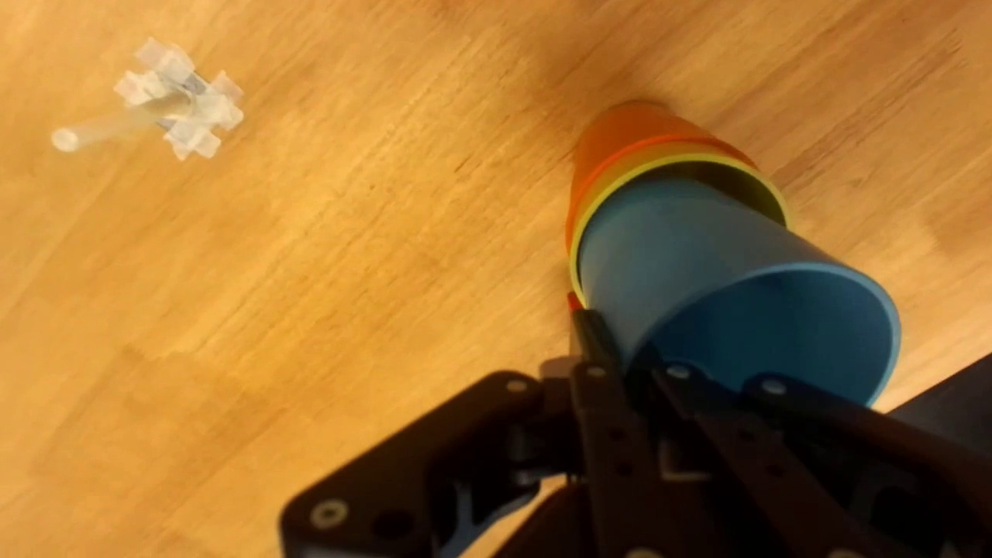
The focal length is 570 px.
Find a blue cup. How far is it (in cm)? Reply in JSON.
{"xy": [752, 326], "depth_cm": 18.8}
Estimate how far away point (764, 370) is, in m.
0.18
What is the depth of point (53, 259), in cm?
30.1
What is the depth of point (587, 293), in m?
0.18
